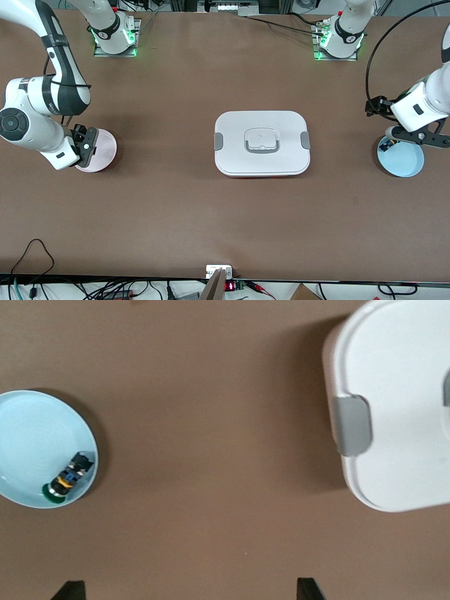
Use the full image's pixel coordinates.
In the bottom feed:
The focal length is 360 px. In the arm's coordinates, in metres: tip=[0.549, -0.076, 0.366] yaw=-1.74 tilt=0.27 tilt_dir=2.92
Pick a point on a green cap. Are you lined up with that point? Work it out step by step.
Green cap: pixel (67, 484)
Spot straight below the gripper: (212, 402)
Gap right in the image ~ -0.210 m
Gap up in the image ~ -0.106 m
Image right, in the arm's axes = (cos(yaw), sin(yaw)) = (cos(-1.74), sin(-1.74)) = (-0.168, -0.986)
Image up, in the arm's axes = (-sin(yaw), cos(yaw)) = (0.986, -0.168)
Move = gap right * image right + gap up * image up = -0.210 * (-0.168, -0.986) + (-0.106) * (0.986, -0.168) = (-0.069, 0.225) m
New position = tip + move = (0.549, -0.076) + (-0.069, 0.225) = (0.480, 0.149) m
Length of the move = sqrt((-0.069)**2 + 0.225**2) = 0.235 m
Lined up (within 0.02 m)? 0.235 >= 0.02, so no
